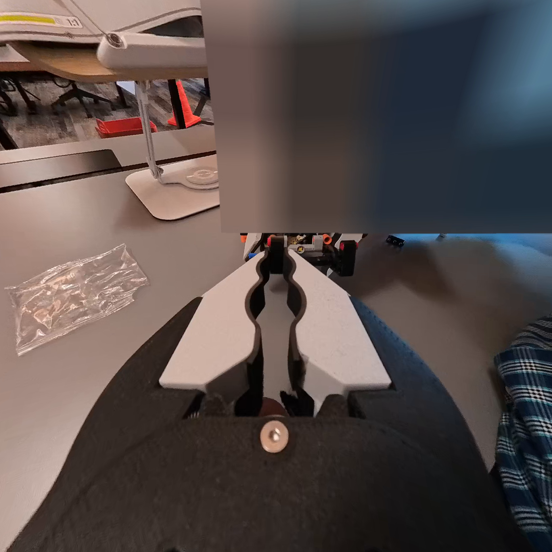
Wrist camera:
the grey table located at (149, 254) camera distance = 282 mm
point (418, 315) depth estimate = 249 mm
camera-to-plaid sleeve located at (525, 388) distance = 156 mm
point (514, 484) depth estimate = 151 mm
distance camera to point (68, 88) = 3432 mm
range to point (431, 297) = 266 mm
